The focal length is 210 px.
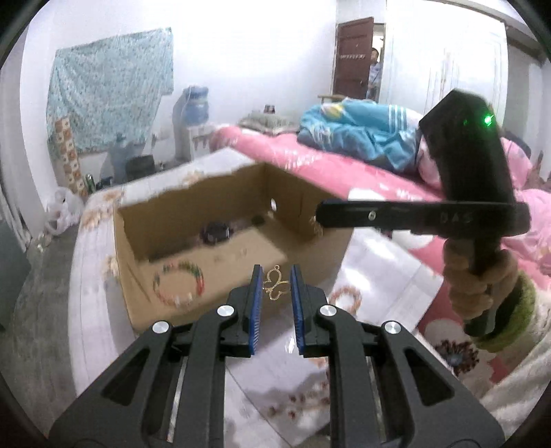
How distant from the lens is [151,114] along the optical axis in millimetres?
1568

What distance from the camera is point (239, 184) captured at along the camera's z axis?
390 mm

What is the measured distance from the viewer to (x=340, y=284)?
1.021 feet

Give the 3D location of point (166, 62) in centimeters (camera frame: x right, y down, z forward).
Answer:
(-103.5, -147.2, 136.8)

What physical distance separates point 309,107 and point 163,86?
1.932 metres

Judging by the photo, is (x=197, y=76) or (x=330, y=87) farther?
(x=330, y=87)

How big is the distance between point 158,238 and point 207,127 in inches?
71.35

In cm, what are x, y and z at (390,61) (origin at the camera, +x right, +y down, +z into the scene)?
(140.0, -194.4, 177.7)

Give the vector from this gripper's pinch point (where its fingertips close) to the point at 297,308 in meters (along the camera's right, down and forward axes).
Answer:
(0.009, 0.004, -0.044)

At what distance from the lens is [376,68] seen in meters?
1.982

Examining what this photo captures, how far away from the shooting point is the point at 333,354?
0.060m

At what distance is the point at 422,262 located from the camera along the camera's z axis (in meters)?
0.321

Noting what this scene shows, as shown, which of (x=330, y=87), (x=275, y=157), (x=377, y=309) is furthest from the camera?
(x=330, y=87)

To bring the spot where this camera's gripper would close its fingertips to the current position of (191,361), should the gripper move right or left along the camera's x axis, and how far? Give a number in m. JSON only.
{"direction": "left", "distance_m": 0.027}

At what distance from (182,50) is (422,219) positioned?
2.276m

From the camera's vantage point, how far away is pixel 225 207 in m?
0.395

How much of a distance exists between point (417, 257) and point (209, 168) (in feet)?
2.077

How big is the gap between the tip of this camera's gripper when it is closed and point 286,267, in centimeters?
7.9

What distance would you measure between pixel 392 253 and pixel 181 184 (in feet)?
1.838

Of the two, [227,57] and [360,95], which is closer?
[227,57]

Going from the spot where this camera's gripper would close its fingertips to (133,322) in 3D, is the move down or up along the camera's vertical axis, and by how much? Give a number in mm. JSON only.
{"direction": "down", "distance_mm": 47}

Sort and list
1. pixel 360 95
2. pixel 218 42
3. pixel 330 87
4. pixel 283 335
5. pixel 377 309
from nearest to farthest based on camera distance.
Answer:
1. pixel 283 335
2. pixel 377 309
3. pixel 218 42
4. pixel 360 95
5. pixel 330 87

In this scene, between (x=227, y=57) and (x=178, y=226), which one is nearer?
(x=178, y=226)

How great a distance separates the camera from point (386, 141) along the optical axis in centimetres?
65.9

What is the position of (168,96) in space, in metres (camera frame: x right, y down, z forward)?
(-1.045, -1.181, 1.579)

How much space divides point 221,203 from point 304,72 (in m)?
2.755

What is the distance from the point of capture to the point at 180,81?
1.560m
